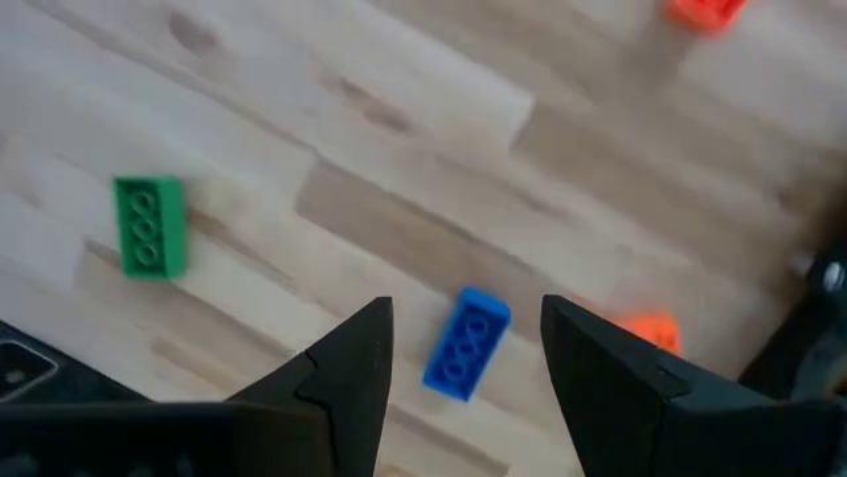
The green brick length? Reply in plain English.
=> The longest measurement of the green brick is around 6.5 centimetres.
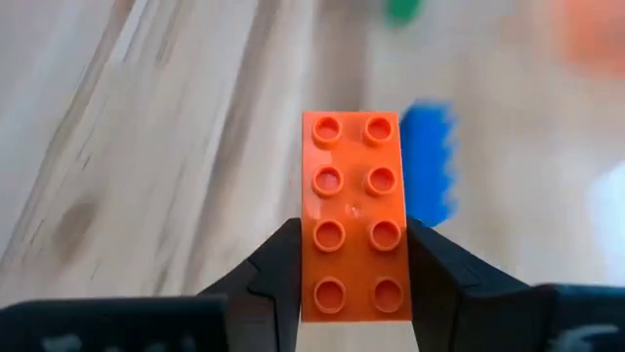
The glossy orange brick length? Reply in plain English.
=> The longest measurement of the glossy orange brick is around 6.0 centimetres.
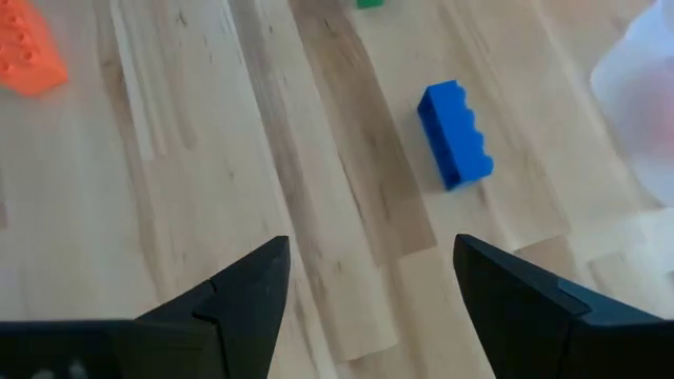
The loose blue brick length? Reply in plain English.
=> The longest measurement of the loose blue brick is around 6.4 centimetres.
